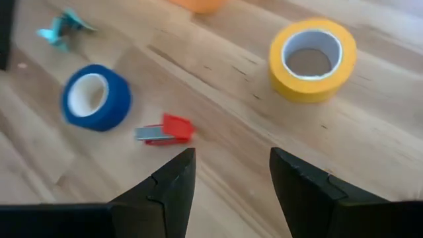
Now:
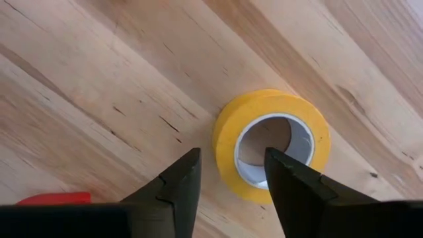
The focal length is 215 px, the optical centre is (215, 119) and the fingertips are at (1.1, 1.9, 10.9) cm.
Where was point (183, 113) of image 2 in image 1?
[248, 62]
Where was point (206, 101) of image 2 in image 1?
[261, 53]
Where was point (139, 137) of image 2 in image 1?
[220, 81]
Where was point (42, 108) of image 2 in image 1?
[169, 75]
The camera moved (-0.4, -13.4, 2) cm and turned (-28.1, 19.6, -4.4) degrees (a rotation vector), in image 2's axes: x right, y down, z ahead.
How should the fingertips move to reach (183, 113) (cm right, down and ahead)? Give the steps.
In image 1: (248, 62)
Lens distortion: small
With the camera's turn undone = (248, 62) rotated by (28.1, -19.6, 4.4) degrees = (181, -82)
Shift in y = -82 - 113 = -195 px
Pixels from centre = -82 - 119 = -201 px
Depth = (focal length * move down - pixels from centre * move ahead) / shift = (215 * (-13.4) - (-201) * 2) / (-195) = (-2881 - (-402)) / (-195) = -2479 / (-195) = 12.7 cm
Right of the camera = (x - centre x) * depth / focal length = (183 - 215) * 12.7 / 215 = -1.9 cm
Down from the camera = (y - centre y) * depth / focal length = (113 - 119) * 12.7 / 215 = -0.4 cm
Offset = (right, down, depth) - fingertips = (-1.9, -0.4, 12.7) - (1.1, 1.9, 10.9) = (-3.0, -2.3, 1.8) cm
Would closing now pinch that exact spot? no
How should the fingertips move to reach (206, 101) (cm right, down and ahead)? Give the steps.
In image 1: (261, 53)
Lens distortion: small
With the camera's turn undone = (261, 53) rotated by (28.1, -19.6, 4.4) degrees = (199, -92)
Shift in y = -92 - 101 = -193 px
Pixels from centre = -92 - 119 = -211 px
Depth = (focal length * move down - pixels from centre * move ahead) / shift = (215 * (-13.4) - (-211) * 2) / (-193) = (-2881 - (-422)) / (-193) = -2459 / (-193) = 12.7 cm
Right of the camera = (x - centre x) * depth / focal length = (206 - 215) * 12.7 / 215 = -0.5 cm
Down from the camera = (y - centre y) * depth / focal length = (101 - 119) * 12.7 / 215 = -1.1 cm
Offset = (right, down, depth) - fingertips = (-0.5, -1.1, 12.7) - (1.1, 1.9, 10.9) = (-1.6, -3.0, 1.8) cm
Would closing now pinch that exact spot? no
